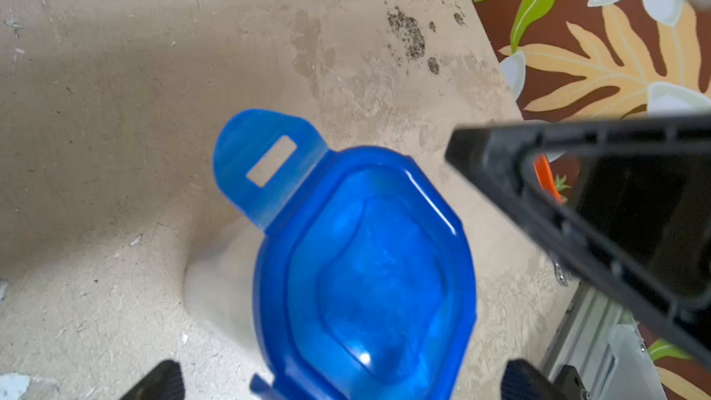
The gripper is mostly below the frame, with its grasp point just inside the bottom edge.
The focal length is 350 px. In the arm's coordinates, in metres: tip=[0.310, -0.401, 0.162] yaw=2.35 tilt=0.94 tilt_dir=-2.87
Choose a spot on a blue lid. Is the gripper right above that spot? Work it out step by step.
Blue lid: pixel (366, 284)
Where the gripper would land: (345, 380)
Error right in the picture: about 0.007 m
Error up in the picture: about 0.024 m
Picture right, in the arm's axes = (cos(yaw), sin(yaw)) = (cos(2.35), sin(2.35)) = (-0.703, 0.711)
Picture up, in the arm's axes = (-sin(yaw), cos(yaw)) = (-0.711, -0.703)
Move = error right * picture right + error up * picture up = 0.007 * (-0.703, 0.711) + 0.024 * (-0.711, -0.703) = (-0.022, -0.012) m
New position = tip + move = (0.310, -0.401) + (-0.022, -0.012) = (0.288, -0.413) m
Distance to move = sqrt((-0.022)^2 + (-0.012)^2) = 0.025 m
Lined up (within 0.02 m)? 0.025 >= 0.02, so no
